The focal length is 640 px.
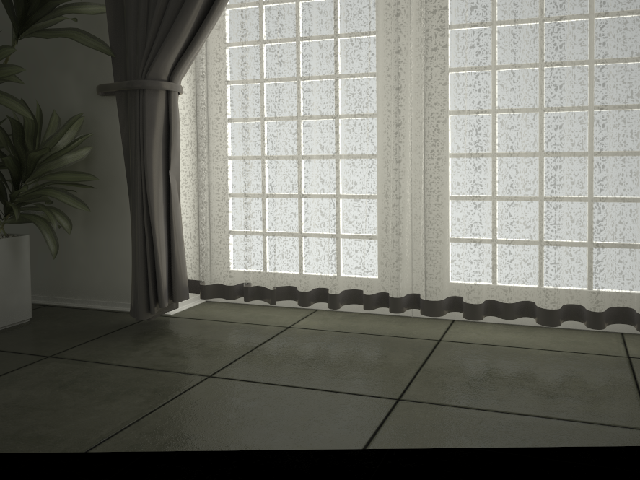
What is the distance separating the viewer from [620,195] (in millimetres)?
2048

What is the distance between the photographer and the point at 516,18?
204 cm

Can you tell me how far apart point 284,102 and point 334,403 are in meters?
1.18

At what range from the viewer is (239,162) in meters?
2.53

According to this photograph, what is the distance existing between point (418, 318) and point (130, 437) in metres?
1.35

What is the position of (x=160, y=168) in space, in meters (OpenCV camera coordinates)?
(-0.59, -0.26, 2.36)

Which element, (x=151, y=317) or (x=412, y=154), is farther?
(x=151, y=317)

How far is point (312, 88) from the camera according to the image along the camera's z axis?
2320 millimetres

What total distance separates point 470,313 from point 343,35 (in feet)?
3.59

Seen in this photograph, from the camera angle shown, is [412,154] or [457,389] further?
[412,154]

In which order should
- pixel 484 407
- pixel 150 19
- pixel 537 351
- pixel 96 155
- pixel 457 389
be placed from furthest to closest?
pixel 96 155 → pixel 150 19 → pixel 537 351 → pixel 457 389 → pixel 484 407

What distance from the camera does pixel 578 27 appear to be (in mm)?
2023

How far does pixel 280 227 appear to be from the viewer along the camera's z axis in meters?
2.47

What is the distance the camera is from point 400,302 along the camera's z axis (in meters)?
2.29

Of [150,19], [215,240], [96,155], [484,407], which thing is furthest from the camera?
[96,155]

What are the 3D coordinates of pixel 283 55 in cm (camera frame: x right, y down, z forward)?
(-14, -70, 237)

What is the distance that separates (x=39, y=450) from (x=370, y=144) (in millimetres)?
1377

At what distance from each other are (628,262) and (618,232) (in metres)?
0.10

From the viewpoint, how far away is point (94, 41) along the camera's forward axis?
2.46 m

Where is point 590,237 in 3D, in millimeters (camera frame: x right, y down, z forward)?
(867, -9, 2025)

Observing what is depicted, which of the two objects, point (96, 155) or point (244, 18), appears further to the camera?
point (96, 155)

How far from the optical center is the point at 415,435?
154 cm

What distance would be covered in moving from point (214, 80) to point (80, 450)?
1488mm
